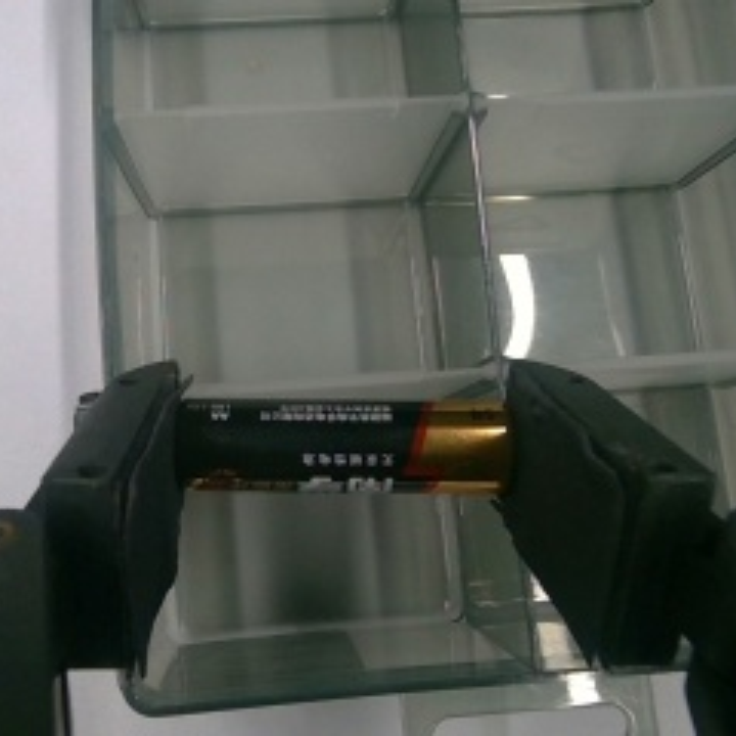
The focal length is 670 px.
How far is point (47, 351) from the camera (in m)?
0.15
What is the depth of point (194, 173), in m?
0.13
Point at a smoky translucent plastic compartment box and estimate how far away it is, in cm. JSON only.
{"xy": [430, 185], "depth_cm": 14.3}
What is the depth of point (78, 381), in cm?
14.9
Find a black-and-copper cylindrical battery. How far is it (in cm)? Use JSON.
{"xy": [256, 446], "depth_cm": 8.4}
